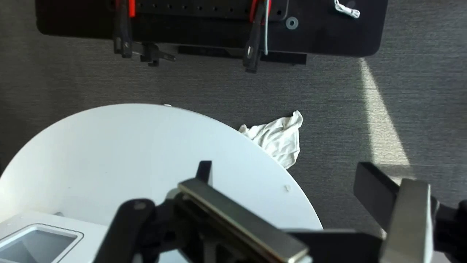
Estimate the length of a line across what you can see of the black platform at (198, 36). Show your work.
True size ≈ 54.9 cm
Edge pixels: (65, 36), (381, 36)
Size in pixels = 381 - 65 = 316 px
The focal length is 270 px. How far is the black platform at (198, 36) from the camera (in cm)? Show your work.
Distance = focal length × true size / size in pixels = 270 × 54.9 / 316 = 46.9 cm
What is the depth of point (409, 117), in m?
1.297
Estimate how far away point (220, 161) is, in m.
0.657
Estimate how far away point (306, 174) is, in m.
1.422
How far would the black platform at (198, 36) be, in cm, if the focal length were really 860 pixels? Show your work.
Distance = focal length × true size / size in pixels = 860 × 54.9 / 316 = 149.4 cm
